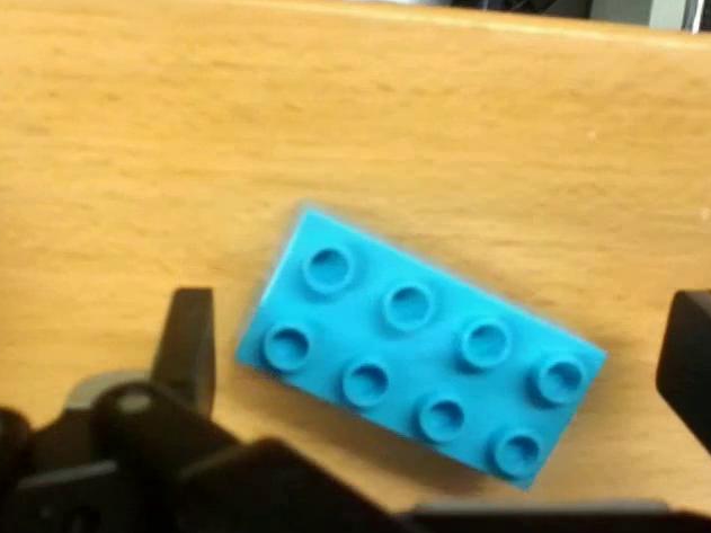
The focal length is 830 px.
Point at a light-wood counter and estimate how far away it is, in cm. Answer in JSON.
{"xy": [41, 212], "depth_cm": 16.4}
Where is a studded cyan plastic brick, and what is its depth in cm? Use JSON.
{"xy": [418, 346], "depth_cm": 16.4}
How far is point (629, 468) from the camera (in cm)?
18.6
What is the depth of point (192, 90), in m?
0.161
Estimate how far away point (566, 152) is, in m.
0.168
